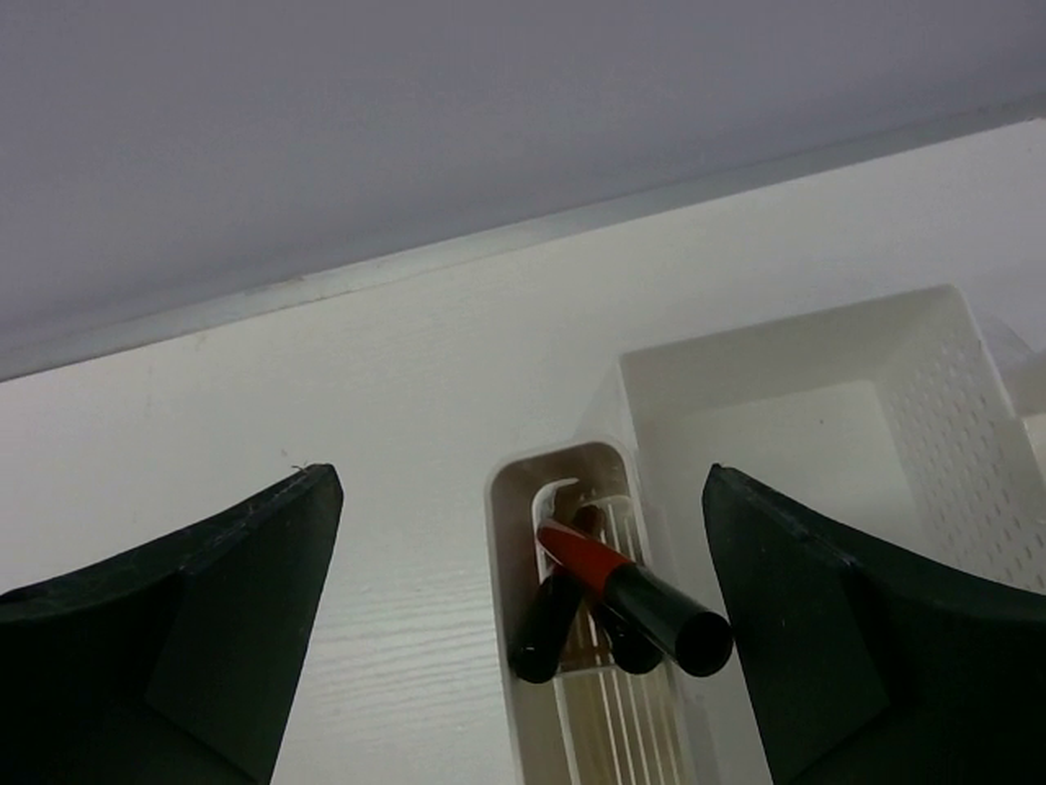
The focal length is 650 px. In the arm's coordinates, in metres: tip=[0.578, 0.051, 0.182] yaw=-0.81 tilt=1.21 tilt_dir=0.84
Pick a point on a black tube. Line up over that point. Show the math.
Black tube: pixel (538, 635)
Where the gripper would land: (560, 520)
Gap right in the image ~ -0.003 m
Gap up in the image ~ -0.035 m
Image right, in the arm's axes = (cos(yaw), sin(yaw)) = (cos(-0.81), sin(-0.81)) = (0.689, -0.724)
Image up, in the arm's axes = (-sin(yaw), cos(yaw)) = (0.724, 0.689)
Move = gap right * image right + gap up * image up = -0.003 * (0.689, -0.724) + (-0.035) * (0.724, 0.689) = (-0.027, -0.022) m
Target = tip + move = (0.578, 0.051) + (-0.027, -0.022) = (0.551, 0.029) m
Length of the move = sqrt((-0.027)**2 + (-0.022)**2) = 0.035 m
Lined up to begin with (within 0.02 m)? 0.035 >= 0.02, so no
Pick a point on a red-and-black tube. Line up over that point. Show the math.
Red-and-black tube: pixel (584, 558)
Where the gripper would land: (560, 520)
Gap right in the image ~ 0.010 m
Gap up in the image ~ -0.014 m
Image right, in the arm's axes = (cos(yaw), sin(yaw)) = (cos(-0.81), sin(-0.81)) = (0.689, -0.724)
Image up, in the arm's axes = (-sin(yaw), cos(yaw)) = (0.724, 0.689)
Move = gap right * image right + gap up * image up = 0.010 * (0.689, -0.724) + (-0.014) * (0.724, 0.689) = (-0.003, -0.017) m
Target = tip + move = (0.578, 0.051) + (-0.003, -0.017) = (0.575, 0.034) m
Length of the move = sqrt((-0.003)**2 + (-0.017)**2) = 0.017 m
Lined up to begin with (within 0.02 m)? 0.017 < 0.02, so yes
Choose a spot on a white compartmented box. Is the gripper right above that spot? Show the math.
White compartmented box: pixel (932, 393)
Where the gripper would land: (560, 520)
Gap right in the image ~ 0.138 m
Gap up in the image ~ 0.052 m
Image right, in the arm's axes = (cos(yaw), sin(yaw)) = (cos(-0.81), sin(-0.81)) = (0.689, -0.724)
Image up, in the arm's axes = (-sin(yaw), cos(yaw)) = (0.724, 0.689)
Move = gap right * image right + gap up * image up = 0.138 * (0.689, -0.724) + 0.052 * (0.724, 0.689) = (0.133, -0.064) m
Target = tip + move = (0.578, 0.051) + (0.133, -0.064) = (0.711, -0.013) m
Length of the move = sqrt(0.133**2 + (-0.064)**2) = 0.148 m
Lined up (within 0.02 m)? 0.148 >= 0.02, so no
